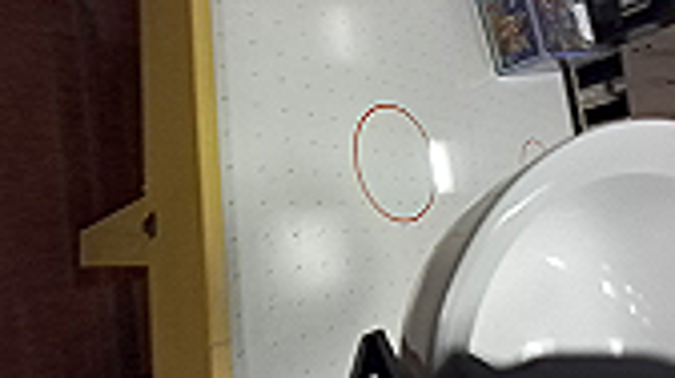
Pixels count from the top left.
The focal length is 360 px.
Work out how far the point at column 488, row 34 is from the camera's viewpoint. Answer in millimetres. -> It's about 556 millimetres away.
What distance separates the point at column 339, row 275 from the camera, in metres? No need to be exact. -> Depth: 0.31 metres.
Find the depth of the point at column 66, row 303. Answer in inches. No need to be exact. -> About 32 inches from the camera.
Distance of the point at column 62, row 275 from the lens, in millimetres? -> Around 811 millimetres.
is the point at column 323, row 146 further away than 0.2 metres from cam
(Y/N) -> Y
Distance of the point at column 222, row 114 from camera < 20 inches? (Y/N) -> Y
